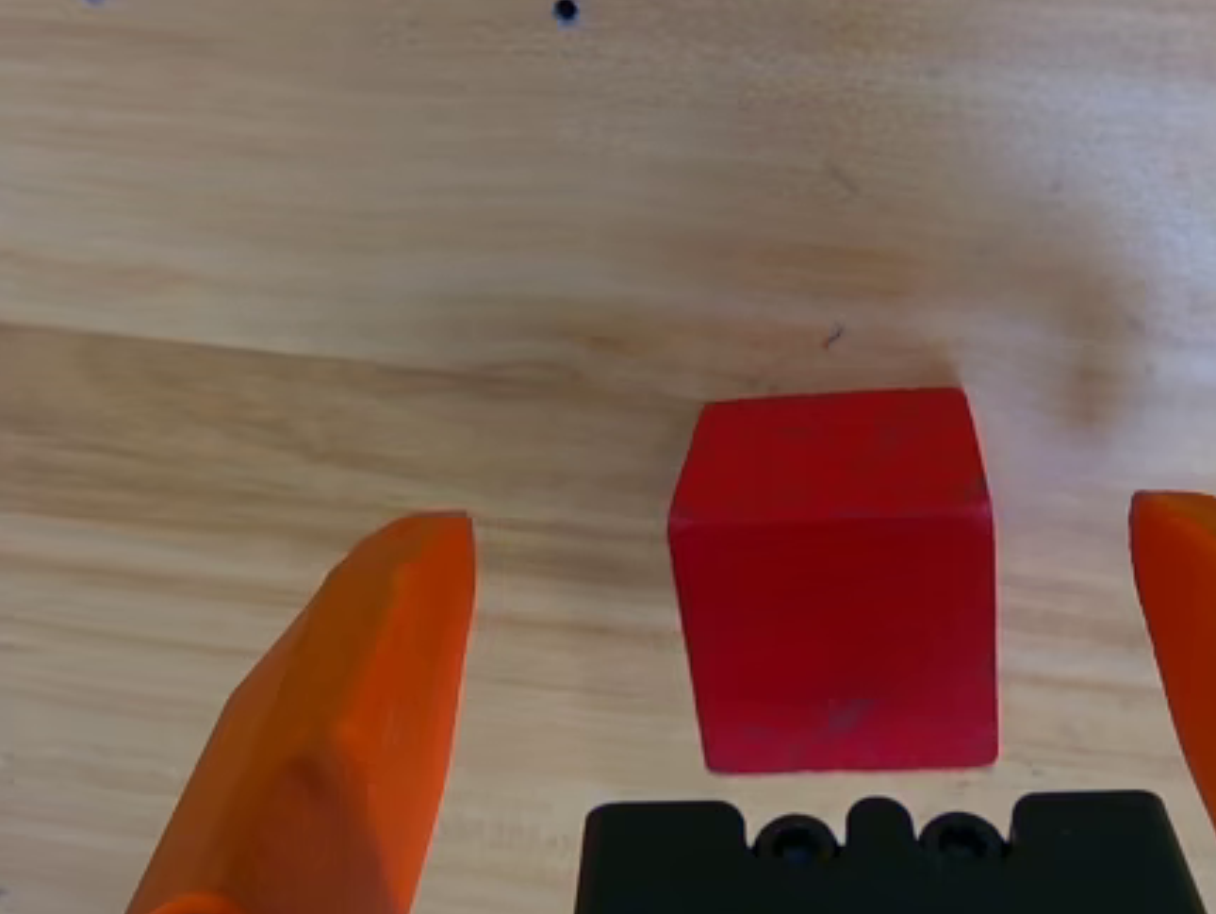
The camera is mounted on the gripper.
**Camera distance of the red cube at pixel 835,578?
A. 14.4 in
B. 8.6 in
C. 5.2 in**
C

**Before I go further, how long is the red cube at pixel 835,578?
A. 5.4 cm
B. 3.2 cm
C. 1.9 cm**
A

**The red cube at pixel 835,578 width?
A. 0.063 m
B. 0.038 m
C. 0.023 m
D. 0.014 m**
B

